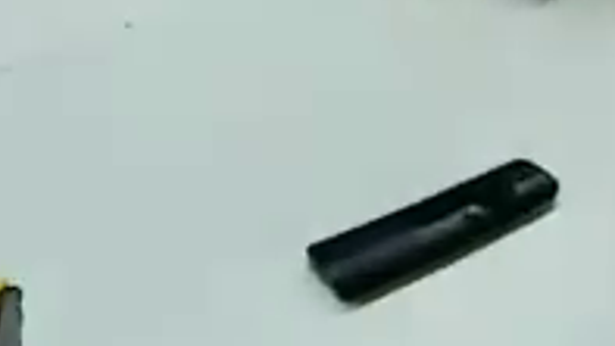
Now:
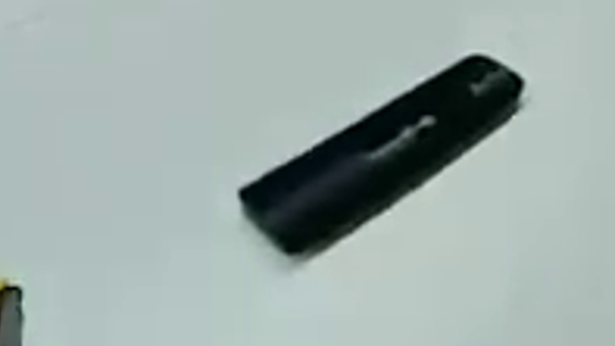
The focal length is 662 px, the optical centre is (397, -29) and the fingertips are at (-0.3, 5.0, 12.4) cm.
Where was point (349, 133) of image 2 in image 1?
[405, 212]
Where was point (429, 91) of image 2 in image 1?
[477, 185]
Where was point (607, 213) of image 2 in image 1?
out of view
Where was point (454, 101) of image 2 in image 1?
[498, 195]
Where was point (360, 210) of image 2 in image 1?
[408, 274]
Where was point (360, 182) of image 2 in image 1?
[411, 252]
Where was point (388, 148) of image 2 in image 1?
[438, 226]
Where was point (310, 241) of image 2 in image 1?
[363, 293]
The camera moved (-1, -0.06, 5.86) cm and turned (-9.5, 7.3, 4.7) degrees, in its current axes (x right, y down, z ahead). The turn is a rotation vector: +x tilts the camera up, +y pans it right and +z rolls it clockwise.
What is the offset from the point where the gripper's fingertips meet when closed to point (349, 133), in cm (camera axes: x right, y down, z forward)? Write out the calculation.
Same point in image 1: (405, 212)
Lens distortion: too large to triangulate
Depth ≈ 29.1 cm
Right of the camera ≈ -2.1 cm
Down from the camera ≈ 7.3 cm
From the fingertips = (right, down, depth) − fingertips = (-2.1, 7.3, 29.1) − (-0.3, 5.0, 12.4) = (-1.8, 2.3, 16.7) cm
Between the fingers? no
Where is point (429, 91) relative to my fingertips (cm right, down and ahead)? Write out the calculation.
Same point in image 1: (477, 185)
Lens distortion: too large to triangulate
Depth ≈ 31.6 cm
Right of the camera = (x − centre x) × depth / focal length = (429 − 397) × 31.6 / 662 = 1.5 cm
Down from the camera = (y − centre y) × depth / focal length = (91 − (-29)) × 31.6 / 662 = 5.7 cm
From the fingertips = (right, down, depth) − fingertips = (1.5, 5.7, 31.6) − (-0.3, 5.0, 12.4) = (1.8, 0.7, 19.2) cm
Between the fingers? no
